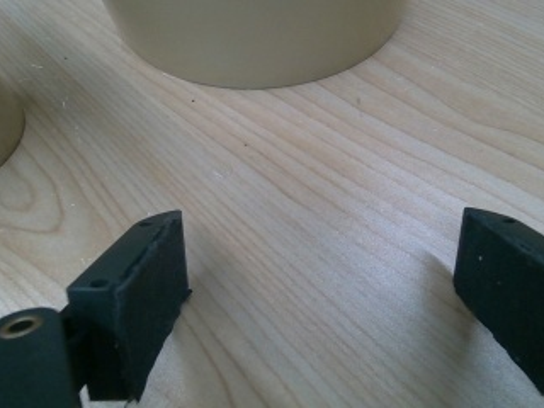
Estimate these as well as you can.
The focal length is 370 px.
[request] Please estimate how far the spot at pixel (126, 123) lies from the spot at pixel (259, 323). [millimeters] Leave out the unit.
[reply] 86
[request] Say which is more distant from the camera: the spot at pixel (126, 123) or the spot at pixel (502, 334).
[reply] spot at pixel (126, 123)
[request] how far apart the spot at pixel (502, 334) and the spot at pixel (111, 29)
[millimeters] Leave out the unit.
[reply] 178
